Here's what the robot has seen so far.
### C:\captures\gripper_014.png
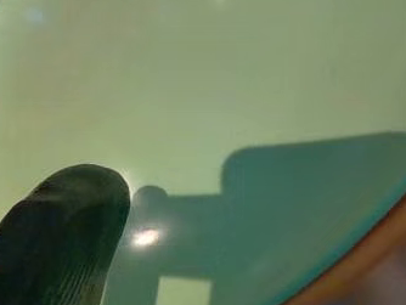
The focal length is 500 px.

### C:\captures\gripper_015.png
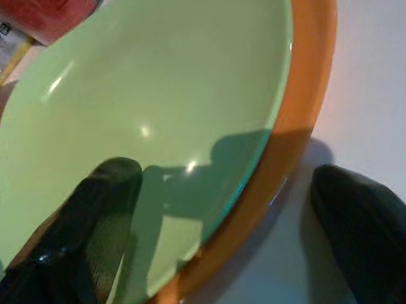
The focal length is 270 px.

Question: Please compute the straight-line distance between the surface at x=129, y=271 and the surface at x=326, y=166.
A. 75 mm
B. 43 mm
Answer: A.

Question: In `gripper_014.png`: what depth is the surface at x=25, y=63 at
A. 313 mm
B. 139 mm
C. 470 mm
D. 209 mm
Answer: D.

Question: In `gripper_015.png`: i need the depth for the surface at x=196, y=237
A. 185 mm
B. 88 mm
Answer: B.

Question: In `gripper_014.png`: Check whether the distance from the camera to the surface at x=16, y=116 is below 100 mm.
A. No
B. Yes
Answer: A.

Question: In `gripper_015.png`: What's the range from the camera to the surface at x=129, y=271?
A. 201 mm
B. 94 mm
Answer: B.

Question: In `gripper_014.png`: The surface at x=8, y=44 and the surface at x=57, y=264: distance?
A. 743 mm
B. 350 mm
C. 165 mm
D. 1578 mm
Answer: C.

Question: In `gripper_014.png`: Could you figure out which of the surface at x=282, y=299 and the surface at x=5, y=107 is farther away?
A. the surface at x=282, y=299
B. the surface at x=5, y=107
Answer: B.

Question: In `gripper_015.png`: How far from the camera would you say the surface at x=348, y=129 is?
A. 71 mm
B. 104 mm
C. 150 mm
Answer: B.

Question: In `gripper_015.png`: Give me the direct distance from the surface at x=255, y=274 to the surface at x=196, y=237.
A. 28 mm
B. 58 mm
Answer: A.

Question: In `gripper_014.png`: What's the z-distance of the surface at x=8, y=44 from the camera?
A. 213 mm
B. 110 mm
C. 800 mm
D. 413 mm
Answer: A.

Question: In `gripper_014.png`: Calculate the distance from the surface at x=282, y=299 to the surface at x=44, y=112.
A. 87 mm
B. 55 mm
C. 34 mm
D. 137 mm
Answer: D.

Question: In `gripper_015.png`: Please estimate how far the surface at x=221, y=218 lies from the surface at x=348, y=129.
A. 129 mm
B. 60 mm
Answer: B.

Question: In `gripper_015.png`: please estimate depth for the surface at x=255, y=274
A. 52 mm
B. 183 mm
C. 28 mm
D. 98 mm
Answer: D.

